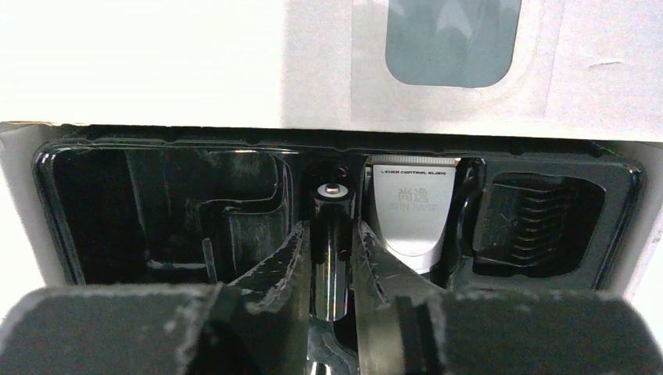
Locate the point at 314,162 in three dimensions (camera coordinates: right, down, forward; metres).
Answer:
(-0.008, -0.011, 0.139)

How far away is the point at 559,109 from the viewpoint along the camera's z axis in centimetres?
12.3

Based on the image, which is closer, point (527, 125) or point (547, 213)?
point (527, 125)

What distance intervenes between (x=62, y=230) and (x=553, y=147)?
212 millimetres

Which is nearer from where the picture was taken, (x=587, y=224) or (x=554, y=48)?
(x=554, y=48)

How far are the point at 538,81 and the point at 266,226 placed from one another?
144mm

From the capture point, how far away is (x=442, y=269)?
0.544ft

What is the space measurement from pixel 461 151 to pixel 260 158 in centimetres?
10.0

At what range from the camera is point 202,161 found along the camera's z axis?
17.9cm

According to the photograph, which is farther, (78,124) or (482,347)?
(78,124)

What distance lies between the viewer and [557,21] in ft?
0.37

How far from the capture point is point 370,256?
0.10m

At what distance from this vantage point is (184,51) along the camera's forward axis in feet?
0.38

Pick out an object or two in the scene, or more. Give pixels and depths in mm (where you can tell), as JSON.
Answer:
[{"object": "clear window", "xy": [453, 39]}, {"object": "silver-faced clipper", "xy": [412, 211], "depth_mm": 157}, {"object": "ribbed comb attachment", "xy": [539, 216], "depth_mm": 150}, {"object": "glossy black cylinder", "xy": [332, 223], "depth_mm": 135}]

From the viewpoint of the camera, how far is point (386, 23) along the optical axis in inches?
4.44

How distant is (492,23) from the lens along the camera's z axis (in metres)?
0.11

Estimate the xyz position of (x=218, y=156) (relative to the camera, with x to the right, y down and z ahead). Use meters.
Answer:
(-0.062, -0.017, 0.179)

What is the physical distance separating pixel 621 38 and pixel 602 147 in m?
0.04
